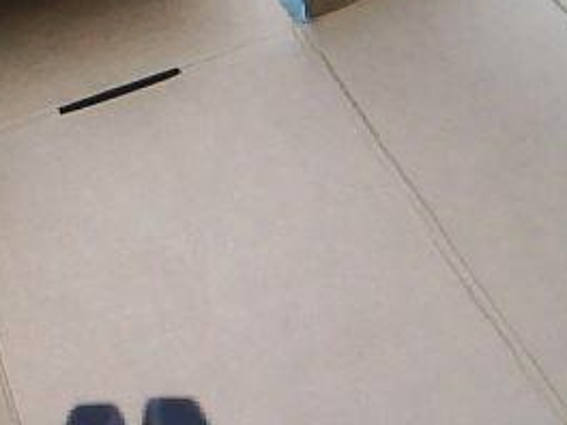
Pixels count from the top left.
What depth would a depth sensor at the camera report for the point at (217,9)?
Options: 52 cm | 75 cm
=> 52 cm
What depth would a depth sensor at the camera report for the point at (501,78)?
Options: 48 cm | 89 cm
=> 48 cm
What depth would a depth sensor at the camera report for the base panel at (196,297)?
Options: 21 cm | 42 cm
=> 42 cm
What depth would a depth sensor at the camera report for the point at (67,286)?
Options: 179 cm | 43 cm | 87 cm
=> 43 cm
